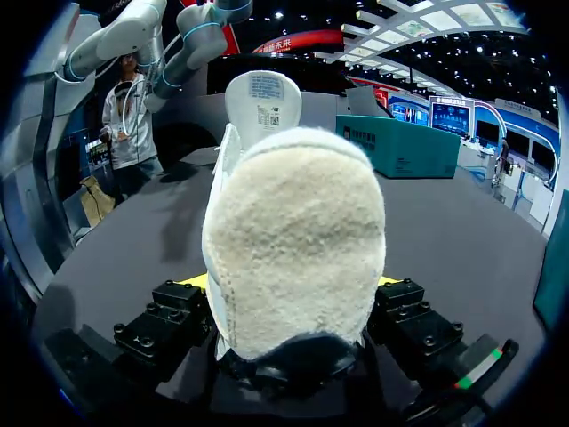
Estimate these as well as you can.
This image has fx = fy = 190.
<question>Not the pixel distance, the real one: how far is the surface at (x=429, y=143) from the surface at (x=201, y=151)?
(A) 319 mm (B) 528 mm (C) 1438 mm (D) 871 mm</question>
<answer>D</answer>
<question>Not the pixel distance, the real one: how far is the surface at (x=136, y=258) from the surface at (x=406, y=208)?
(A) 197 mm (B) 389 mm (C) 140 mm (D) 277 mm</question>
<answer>B</answer>
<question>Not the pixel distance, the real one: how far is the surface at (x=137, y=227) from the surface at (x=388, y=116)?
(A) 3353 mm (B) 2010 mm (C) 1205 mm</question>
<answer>A</answer>
